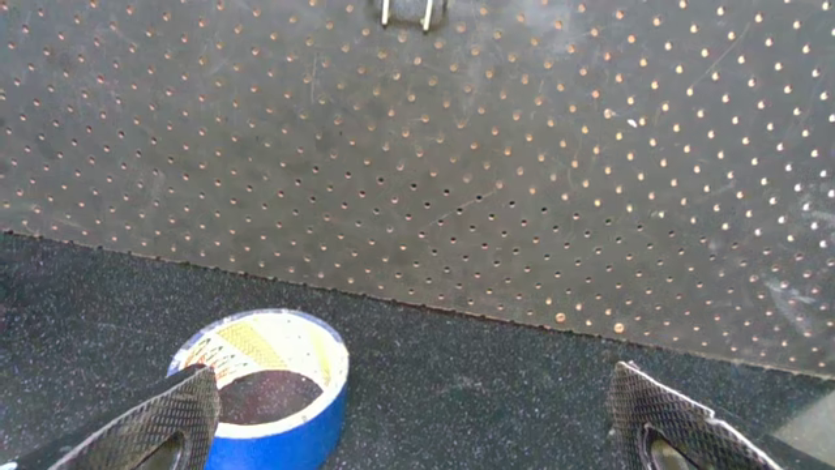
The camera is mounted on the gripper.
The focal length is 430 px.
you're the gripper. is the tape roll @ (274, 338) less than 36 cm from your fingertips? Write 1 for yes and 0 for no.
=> 1
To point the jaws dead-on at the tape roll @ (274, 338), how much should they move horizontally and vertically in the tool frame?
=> 9.0 cm to the left / 10.6 cm down
